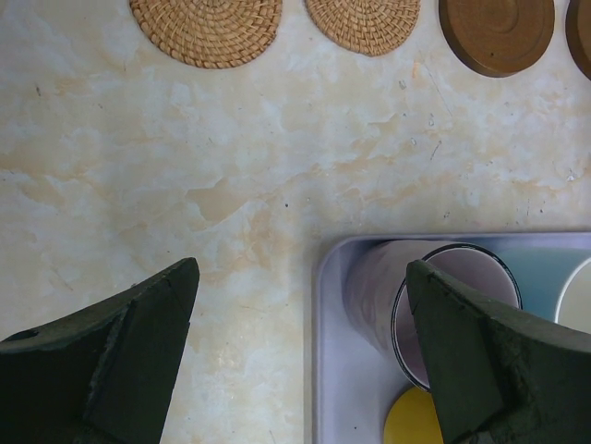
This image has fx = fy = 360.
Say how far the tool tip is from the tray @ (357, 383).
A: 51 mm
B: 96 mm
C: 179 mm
C
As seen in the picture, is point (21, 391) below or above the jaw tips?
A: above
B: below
B
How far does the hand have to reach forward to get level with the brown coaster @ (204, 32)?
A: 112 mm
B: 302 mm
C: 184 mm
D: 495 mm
C
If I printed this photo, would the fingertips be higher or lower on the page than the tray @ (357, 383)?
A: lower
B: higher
B
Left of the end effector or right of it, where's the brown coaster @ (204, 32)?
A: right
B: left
B
